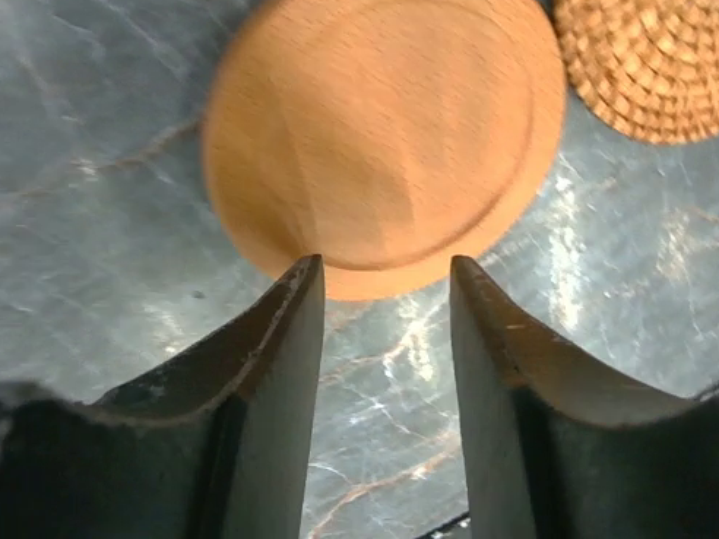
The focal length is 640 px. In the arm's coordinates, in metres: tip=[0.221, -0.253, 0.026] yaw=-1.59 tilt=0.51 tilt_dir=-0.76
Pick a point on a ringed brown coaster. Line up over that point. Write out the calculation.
Ringed brown coaster: at (386, 104)
Where the gripper would land: (368, 242)
Error right in the picture ~ 0.004 m
Error up in the picture ~ 0.036 m
Picture right, in the arm's axes = (cos(yaw), sin(yaw)) = (cos(-1.59), sin(-1.59)) = (-0.019, -1.000)
Picture up, in the arm's axes = (-sin(yaw), cos(yaw)) = (1.000, -0.019)
Move = error right * picture right + error up * picture up = 0.004 * (-0.019, -1.000) + 0.036 * (1.000, -0.019) = (0.036, -0.005) m
New position = tip + move = (0.221, -0.253) + (0.036, -0.005) = (0.257, -0.258) m
Length of the move = sqrt(0.036**2 + (-0.005)**2) = 0.036 m
Lined up already (within 0.02 m)? 0.036 >= 0.02, so no
